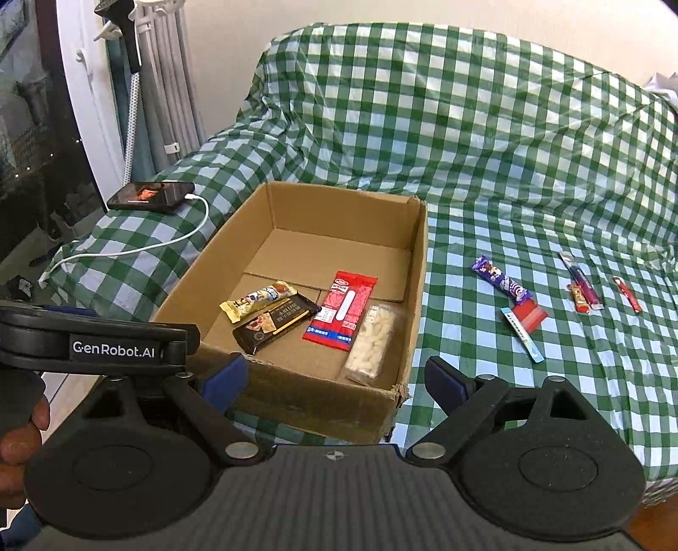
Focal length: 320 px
Depth reading at the purple snack bar at (x=501, y=282)?
Answer:
49.8 centimeters.
Which is at less depth: the sofa at (x=466, y=140) or the charging phone at (x=151, y=195)?
Answer:
It's the charging phone.
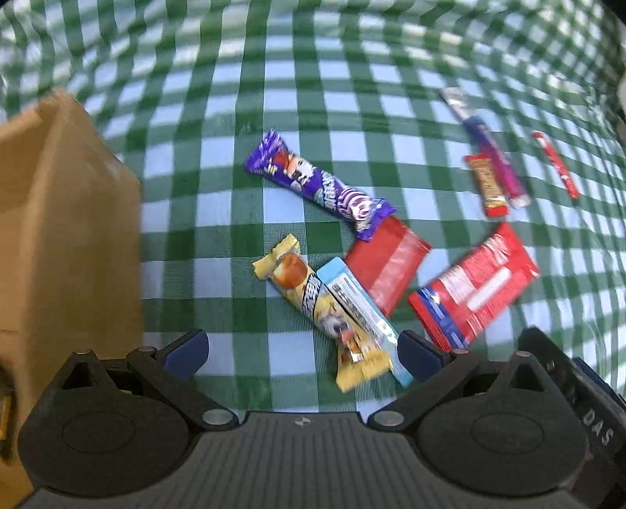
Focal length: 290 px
Depth reading at the yellow bar at (x=321, y=309)?
Answer:
19.2 centimeters.
Which is at less depth: the plain red wrapper at (x=385, y=262) or the cardboard box at (x=66, y=242)?
Answer:
It's the cardboard box.
